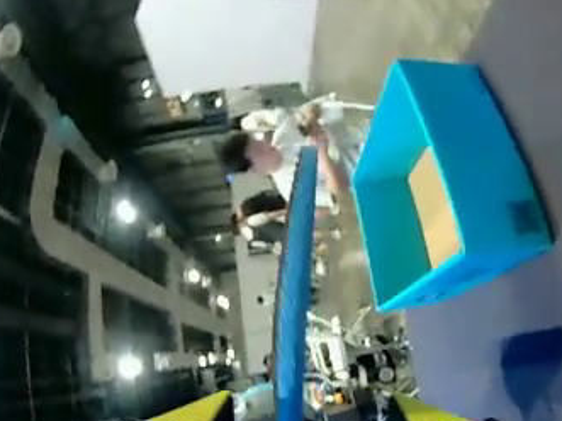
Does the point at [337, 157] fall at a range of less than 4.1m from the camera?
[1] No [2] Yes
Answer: [2] Yes
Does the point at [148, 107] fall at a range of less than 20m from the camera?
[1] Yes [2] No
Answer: [1] Yes
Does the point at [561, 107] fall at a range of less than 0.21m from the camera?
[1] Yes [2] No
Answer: [2] No
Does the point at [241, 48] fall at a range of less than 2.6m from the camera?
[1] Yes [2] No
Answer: [2] No
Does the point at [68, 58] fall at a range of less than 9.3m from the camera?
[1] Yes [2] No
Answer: [1] Yes
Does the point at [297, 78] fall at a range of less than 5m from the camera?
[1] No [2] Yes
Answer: [1] No
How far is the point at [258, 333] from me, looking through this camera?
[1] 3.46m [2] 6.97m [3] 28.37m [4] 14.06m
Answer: [2] 6.97m
